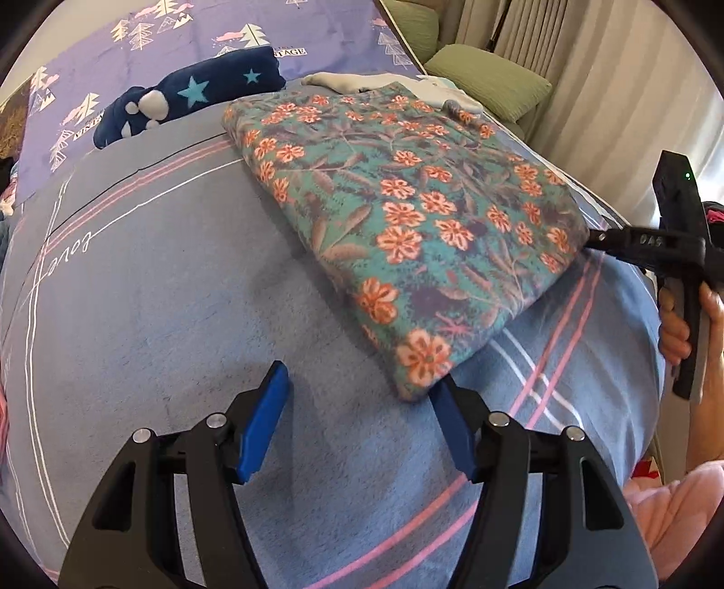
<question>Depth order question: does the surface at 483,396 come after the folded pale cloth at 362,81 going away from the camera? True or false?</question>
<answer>false</answer>
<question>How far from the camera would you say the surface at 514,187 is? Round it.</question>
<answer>6 inches</answer>
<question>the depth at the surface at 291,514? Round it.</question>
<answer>3 inches</answer>
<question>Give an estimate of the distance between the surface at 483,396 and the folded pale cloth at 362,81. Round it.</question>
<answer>16 inches</answer>
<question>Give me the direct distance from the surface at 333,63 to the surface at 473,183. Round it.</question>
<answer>33 inches</answer>
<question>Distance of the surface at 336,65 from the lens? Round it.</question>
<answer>25 inches</answer>
